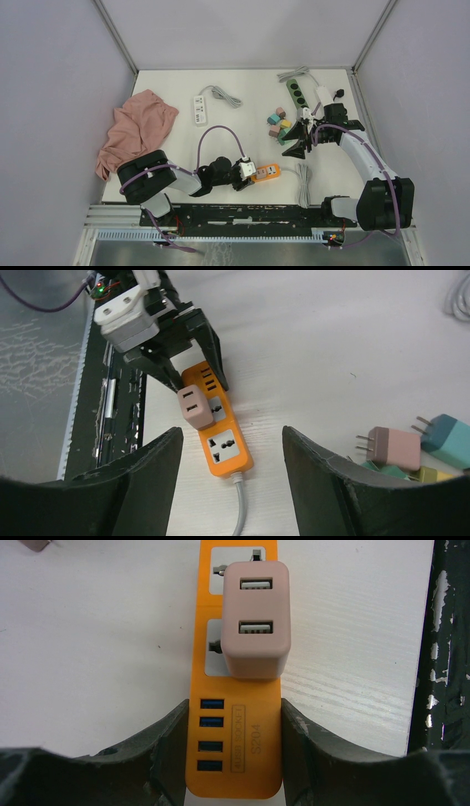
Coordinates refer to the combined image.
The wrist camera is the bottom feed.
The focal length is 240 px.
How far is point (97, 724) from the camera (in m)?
0.162
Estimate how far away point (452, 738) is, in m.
0.141
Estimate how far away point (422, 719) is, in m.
0.146
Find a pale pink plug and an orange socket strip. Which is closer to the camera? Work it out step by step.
Pale pink plug: pixel (256, 617), depth: about 8.7 cm
Orange socket strip: pixel (235, 750), depth: about 12.0 cm
Depths: 8.7 < 12.0
Closer: pale pink plug
